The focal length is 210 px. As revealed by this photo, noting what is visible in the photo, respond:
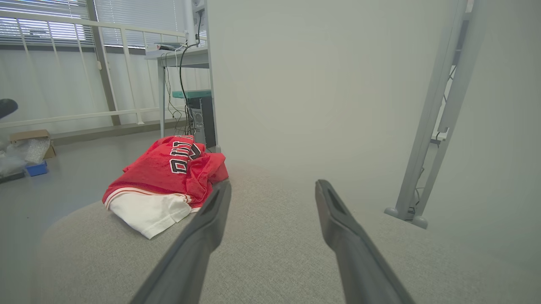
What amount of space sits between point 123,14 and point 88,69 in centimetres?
62.9

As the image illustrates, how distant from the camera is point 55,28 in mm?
1730

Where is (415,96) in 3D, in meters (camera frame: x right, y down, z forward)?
(0.371, -0.184, 0.523)

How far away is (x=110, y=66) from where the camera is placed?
2.045 meters

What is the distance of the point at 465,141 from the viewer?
481 millimetres

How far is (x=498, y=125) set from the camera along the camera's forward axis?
0.432 metres

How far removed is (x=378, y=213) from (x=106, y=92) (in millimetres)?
2679

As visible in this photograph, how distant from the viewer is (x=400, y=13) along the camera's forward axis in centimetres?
49.5

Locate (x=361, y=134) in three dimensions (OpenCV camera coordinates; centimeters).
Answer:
(28.1, -10.4, 64.1)

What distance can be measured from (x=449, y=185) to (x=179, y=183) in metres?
0.642

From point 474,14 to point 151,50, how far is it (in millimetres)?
1754

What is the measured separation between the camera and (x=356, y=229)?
74 millimetres

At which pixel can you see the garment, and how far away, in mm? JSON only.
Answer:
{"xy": [164, 181], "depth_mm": 356}

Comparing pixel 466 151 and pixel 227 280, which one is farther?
pixel 466 151

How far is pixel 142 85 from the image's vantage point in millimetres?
2269

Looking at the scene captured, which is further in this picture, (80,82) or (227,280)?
(80,82)

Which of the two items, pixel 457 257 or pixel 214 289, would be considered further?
pixel 457 257

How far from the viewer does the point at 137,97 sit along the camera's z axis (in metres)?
2.269
